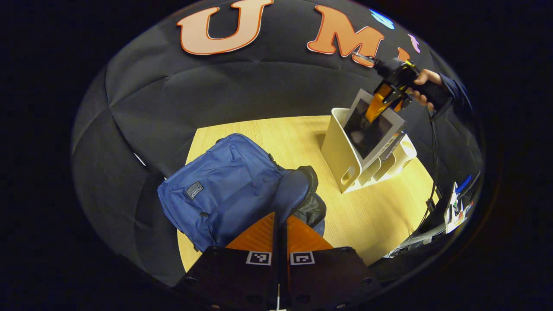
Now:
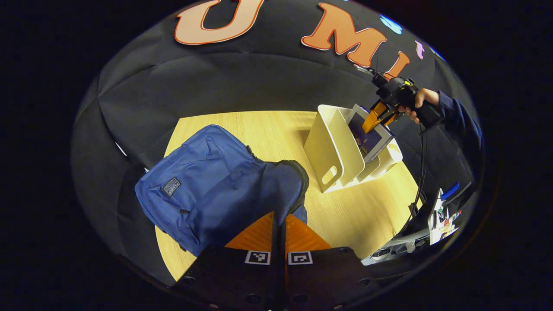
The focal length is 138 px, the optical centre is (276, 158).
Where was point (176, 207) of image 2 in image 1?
[197, 209]
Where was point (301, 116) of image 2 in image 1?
[316, 121]
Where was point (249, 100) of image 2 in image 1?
[265, 108]
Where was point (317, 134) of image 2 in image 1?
[333, 136]
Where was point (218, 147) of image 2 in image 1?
[241, 155]
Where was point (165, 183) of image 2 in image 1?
[188, 187]
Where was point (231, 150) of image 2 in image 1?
[254, 158]
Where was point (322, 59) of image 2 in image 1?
[330, 63]
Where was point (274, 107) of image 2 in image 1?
[288, 114]
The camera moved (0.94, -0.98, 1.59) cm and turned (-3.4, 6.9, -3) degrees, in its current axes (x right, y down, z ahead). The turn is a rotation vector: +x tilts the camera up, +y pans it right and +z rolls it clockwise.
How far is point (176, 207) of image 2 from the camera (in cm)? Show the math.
Same point in image 1: (197, 209)
Lens distortion: too large to triangulate
Depth by eye: about 21.3 cm
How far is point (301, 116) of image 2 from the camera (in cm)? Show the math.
Same point in image 1: (316, 121)
Lens distortion: too large to triangulate
Depth by eye: about 62.7 cm
